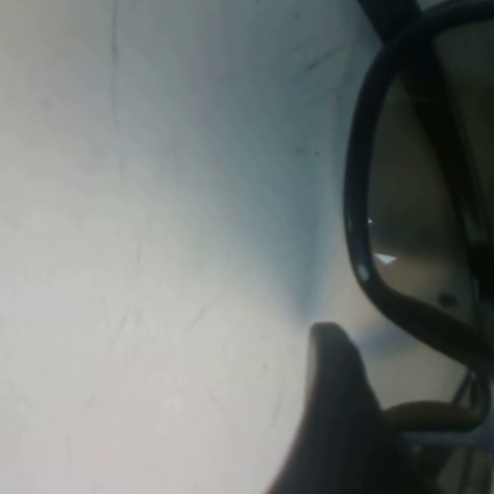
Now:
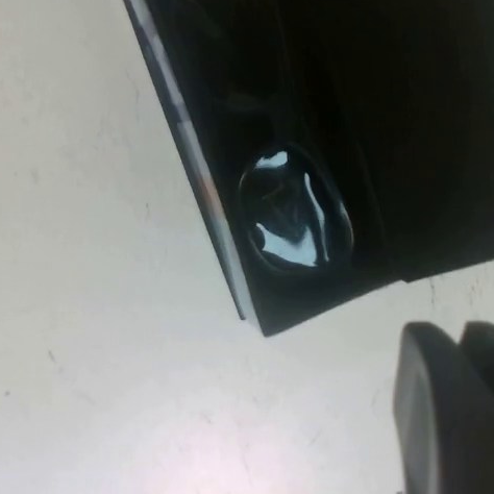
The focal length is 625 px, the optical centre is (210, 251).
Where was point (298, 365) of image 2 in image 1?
out of view
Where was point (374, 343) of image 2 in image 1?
out of view
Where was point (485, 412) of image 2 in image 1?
on the gripper
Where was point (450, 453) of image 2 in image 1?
on the gripper
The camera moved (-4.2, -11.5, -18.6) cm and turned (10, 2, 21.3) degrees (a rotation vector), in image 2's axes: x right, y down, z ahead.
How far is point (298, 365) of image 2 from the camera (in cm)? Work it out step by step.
Same point in image 1: out of view, so can't triangulate
Estimated depth ≈ 29.7 cm
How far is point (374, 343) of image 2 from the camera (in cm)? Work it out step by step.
Same point in image 1: out of view, so can't triangulate
Estimated depth ≈ 30.3 cm
